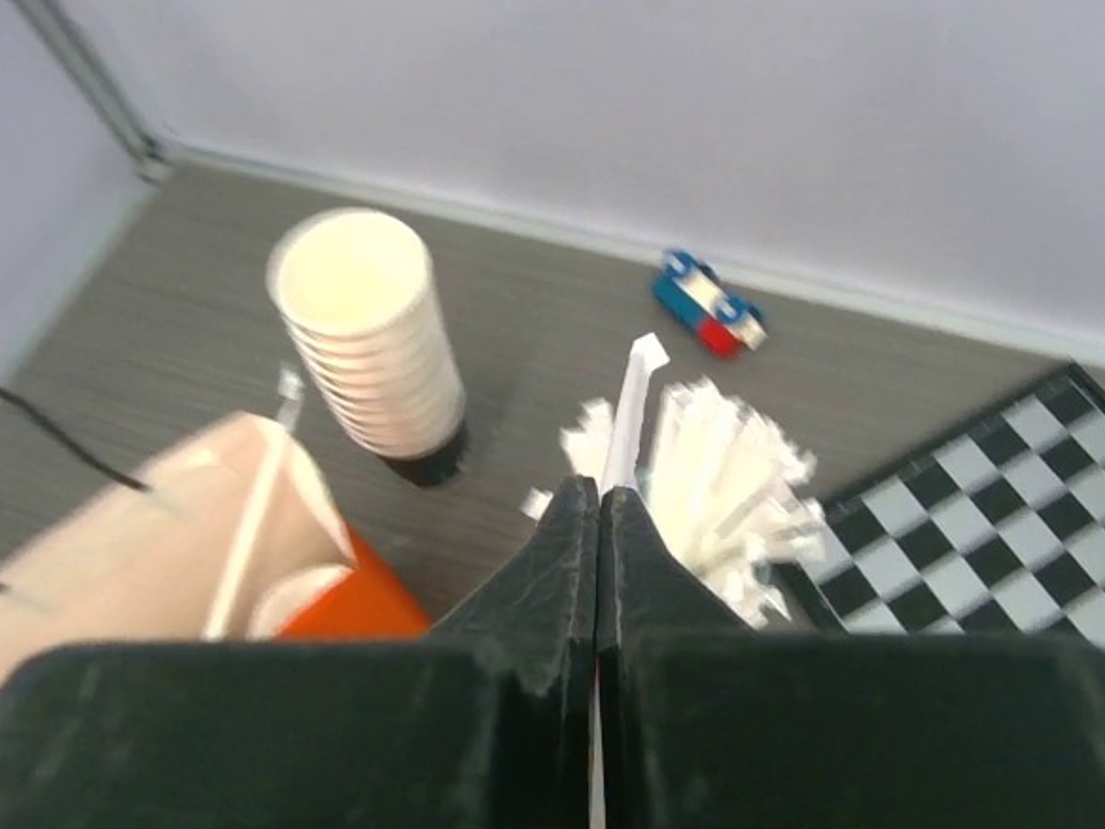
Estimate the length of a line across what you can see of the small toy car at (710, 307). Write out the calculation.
True span ≈ 10.8 cm
Edges: (663, 263), (753, 347)
Span in pixels = √((753 − 663)² + (347 − 263)²) = 123 px
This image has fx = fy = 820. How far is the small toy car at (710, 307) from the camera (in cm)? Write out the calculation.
Distance = focal length × true span ÷ span in pixels = 820 × 10.8 ÷ 123 = 72.0 cm
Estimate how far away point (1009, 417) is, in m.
0.669
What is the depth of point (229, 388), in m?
0.744
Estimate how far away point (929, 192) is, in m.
0.652
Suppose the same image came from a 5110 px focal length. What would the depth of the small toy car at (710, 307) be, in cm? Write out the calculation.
Distance = focal length × true span ÷ span in pixels = 5110 × 10.8 ÷ 123 = 448.7 cm
